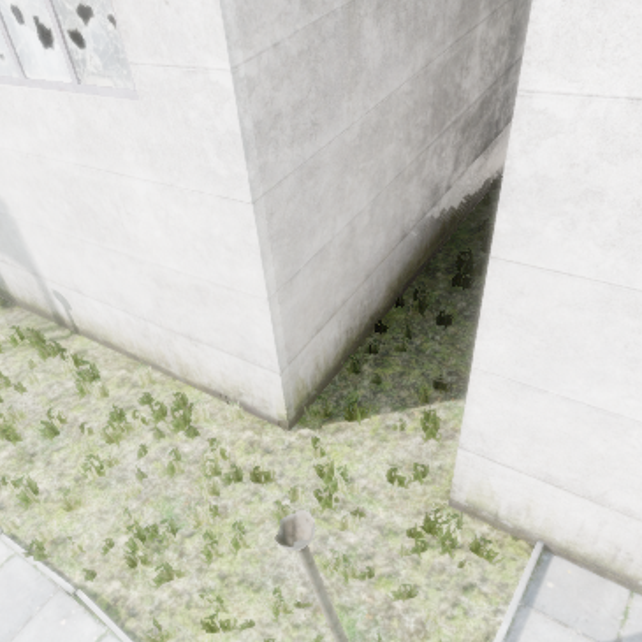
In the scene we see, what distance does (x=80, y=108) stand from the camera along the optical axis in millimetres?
6945

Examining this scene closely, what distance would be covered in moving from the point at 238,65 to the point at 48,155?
3.91m

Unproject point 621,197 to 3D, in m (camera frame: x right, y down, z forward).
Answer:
(2.08, -0.84, 4.39)

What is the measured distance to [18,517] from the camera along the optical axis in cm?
777

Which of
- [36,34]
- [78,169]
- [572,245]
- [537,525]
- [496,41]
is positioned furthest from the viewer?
[36,34]

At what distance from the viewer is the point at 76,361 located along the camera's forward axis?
33.6 ft

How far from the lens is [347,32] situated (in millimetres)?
7032

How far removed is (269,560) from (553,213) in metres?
5.25

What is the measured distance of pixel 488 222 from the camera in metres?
13.1

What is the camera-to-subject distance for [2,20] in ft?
22.6

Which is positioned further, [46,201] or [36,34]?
[36,34]

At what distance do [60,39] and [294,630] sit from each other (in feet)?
24.5

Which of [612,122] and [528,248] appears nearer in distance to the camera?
[612,122]

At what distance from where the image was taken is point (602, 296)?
488 cm

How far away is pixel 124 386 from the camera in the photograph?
9.85m

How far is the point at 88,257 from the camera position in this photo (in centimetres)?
902

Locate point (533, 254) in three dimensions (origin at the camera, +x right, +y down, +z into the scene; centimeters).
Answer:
(171, -52, 497)

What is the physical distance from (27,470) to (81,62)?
968 inches

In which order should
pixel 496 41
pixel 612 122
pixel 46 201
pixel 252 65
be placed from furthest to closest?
1. pixel 496 41
2. pixel 46 201
3. pixel 252 65
4. pixel 612 122

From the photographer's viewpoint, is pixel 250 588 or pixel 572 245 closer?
pixel 572 245

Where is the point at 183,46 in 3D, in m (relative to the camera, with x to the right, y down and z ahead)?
(-1.36, -2.62, 5.60)

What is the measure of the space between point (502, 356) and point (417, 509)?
2952 millimetres

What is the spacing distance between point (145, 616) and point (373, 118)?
729 centimetres
